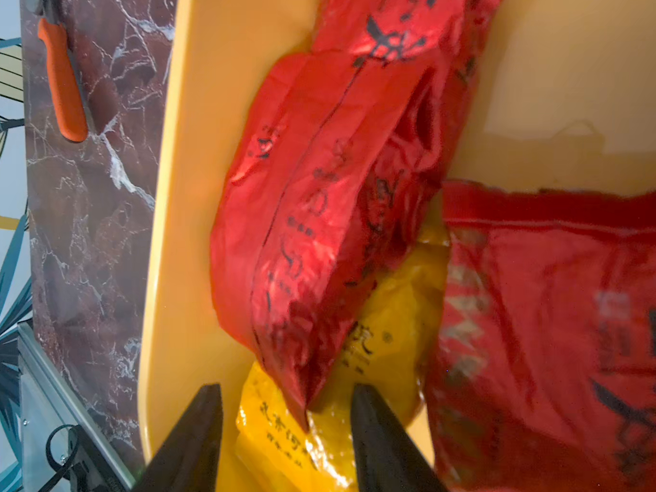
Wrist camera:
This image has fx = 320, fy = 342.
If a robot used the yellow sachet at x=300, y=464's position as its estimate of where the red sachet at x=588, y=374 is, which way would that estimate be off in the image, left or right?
left
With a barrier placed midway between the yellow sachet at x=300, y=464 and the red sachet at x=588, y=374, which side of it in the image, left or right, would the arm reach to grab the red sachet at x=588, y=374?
right
